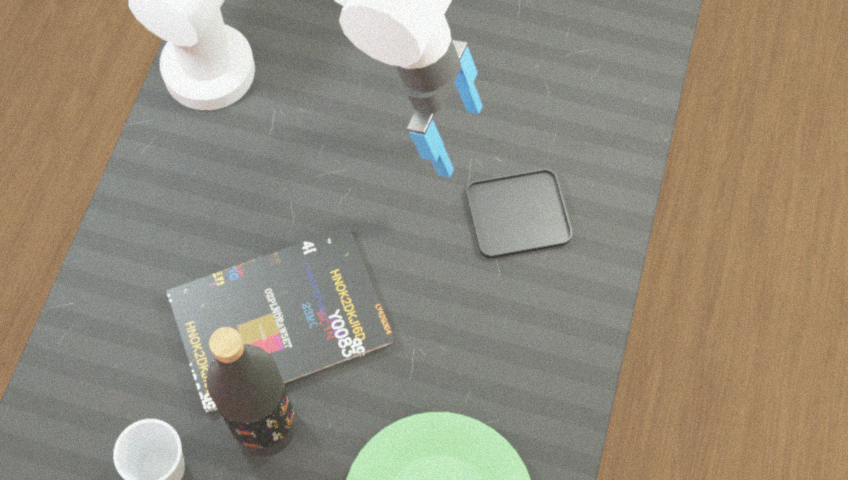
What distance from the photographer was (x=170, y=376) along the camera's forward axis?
137.7 centimetres

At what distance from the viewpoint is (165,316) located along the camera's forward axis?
55.46 inches

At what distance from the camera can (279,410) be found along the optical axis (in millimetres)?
1227

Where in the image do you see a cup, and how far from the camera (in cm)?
[149,452], 133.2 cm

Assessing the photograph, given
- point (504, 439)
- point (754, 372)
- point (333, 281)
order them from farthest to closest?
point (754, 372), point (333, 281), point (504, 439)

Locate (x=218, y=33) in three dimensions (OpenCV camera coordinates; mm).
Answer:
(-261, -262, 1440)

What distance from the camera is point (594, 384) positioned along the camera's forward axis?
1.375 meters

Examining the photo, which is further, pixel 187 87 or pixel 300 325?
pixel 187 87

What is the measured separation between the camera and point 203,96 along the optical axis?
149.9 cm

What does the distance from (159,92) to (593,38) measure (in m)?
0.601

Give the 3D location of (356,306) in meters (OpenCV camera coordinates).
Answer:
(-0.083, 0.082, 1.400)

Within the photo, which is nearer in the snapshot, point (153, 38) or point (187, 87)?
point (187, 87)

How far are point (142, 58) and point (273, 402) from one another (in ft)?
4.624

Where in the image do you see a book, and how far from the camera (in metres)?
(286, 309), 1.398 metres

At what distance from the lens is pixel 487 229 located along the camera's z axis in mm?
1455

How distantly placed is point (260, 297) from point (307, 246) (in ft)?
0.290

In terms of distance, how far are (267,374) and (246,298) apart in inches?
10.11

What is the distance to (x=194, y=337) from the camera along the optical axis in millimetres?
1383

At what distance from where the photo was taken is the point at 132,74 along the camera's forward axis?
94.16 inches
